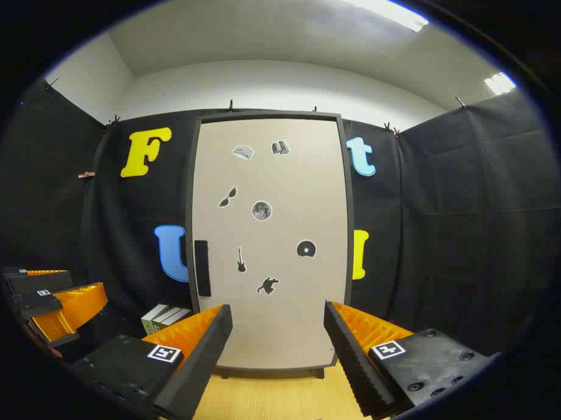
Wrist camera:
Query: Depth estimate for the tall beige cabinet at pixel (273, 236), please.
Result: Somewhere near 42.2 centimeters.
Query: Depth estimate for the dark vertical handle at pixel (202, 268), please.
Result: Somewhere near 38.2 centimeters.
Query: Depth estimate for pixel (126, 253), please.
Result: Somewhere near 74.3 centimeters.
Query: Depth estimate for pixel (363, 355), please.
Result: Somewhere near 6.2 centimeters.
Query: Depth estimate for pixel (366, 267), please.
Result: Somewhere near 101.6 centimeters.
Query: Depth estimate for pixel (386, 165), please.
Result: Somewhere near 110.6 centimeters.
